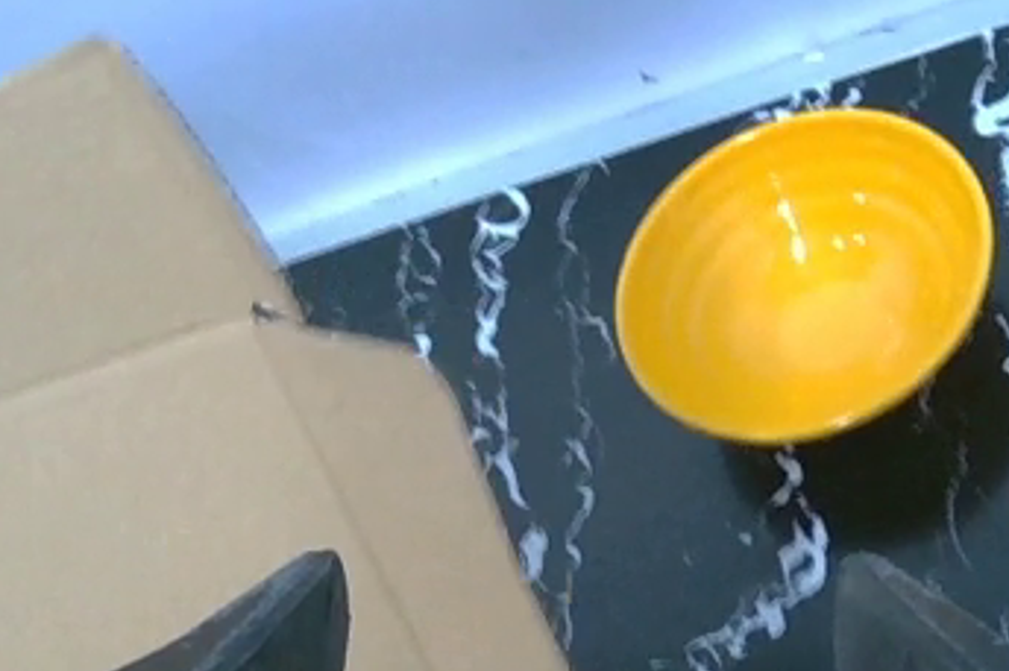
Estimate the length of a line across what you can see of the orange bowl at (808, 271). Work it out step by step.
Actual span ≈ 12.5 cm
Edge pixels: (621, 338), (988, 216)
Span in pixels = √((988 - 621)² + (338 - 216)²) = 387 px
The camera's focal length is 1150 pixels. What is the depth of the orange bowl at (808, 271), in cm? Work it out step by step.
Depth = focal length · actual span / span in pixels = 1150 · 12.5 / 387 = 37.1 cm
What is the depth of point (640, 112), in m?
0.512
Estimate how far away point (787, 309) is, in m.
0.406
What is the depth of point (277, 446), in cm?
24.8
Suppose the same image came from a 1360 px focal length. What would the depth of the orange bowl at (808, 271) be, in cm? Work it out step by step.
Depth = focal length · actual span / span in pixels = 1360 · 12.5 / 387 = 43.9 cm
